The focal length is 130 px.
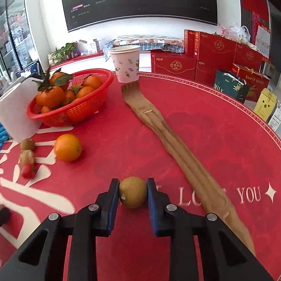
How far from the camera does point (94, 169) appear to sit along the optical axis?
5.68 inches

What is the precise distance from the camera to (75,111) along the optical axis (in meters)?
0.17

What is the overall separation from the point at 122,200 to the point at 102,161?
0.07 metres

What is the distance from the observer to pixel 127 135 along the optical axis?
0.18 m

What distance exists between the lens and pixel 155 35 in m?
1.28

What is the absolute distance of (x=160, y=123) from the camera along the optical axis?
0.18 meters

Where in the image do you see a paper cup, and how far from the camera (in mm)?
[127,63], 252 mm

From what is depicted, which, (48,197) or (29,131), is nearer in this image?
(48,197)

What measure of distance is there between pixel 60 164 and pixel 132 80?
236mm

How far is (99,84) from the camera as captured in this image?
0.742 ft

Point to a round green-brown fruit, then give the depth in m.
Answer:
(133,192), 0.098 m

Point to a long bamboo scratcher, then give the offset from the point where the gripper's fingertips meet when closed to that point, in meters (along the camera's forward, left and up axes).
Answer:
(175, 138), offset (0.030, -0.048, 0.046)

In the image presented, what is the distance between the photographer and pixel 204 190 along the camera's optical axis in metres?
0.11

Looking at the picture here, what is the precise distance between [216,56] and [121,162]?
1.32m

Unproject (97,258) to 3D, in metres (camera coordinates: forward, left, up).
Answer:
(0.079, 0.036, -0.105)

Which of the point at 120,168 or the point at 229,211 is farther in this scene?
the point at 120,168

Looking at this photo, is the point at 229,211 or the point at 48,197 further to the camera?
the point at 48,197

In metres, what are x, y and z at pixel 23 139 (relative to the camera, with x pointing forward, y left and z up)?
(0.185, 0.226, 0.007)

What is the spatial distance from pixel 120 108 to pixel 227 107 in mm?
206

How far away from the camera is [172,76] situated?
1.009 ft
